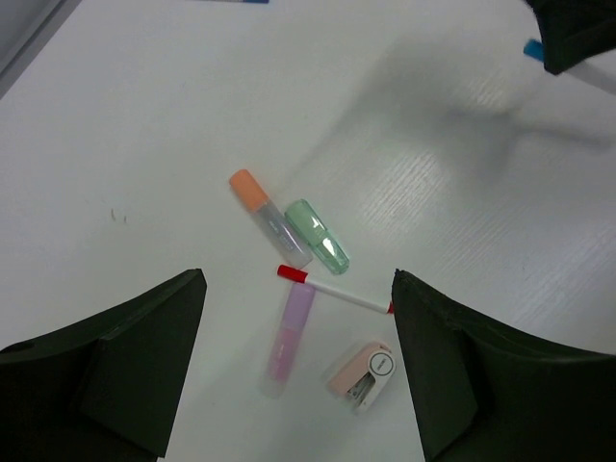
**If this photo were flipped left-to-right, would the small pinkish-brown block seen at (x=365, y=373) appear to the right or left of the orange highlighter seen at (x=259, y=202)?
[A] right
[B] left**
B

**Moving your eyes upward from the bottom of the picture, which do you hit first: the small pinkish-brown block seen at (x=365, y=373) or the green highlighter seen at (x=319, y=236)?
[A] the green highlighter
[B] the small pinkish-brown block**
B

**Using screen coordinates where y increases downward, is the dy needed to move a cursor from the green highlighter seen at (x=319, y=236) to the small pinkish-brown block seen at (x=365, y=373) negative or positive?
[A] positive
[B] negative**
A

